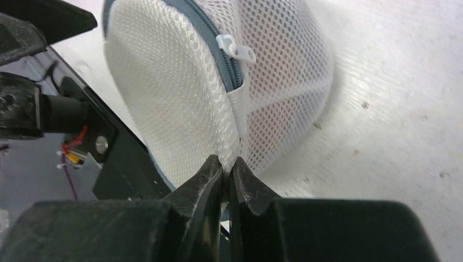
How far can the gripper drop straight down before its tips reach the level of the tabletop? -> ~11.1 centimeters
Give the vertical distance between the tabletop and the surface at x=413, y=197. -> ~0.0 centimeters
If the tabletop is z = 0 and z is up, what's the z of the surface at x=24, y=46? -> ~15.7 centimeters
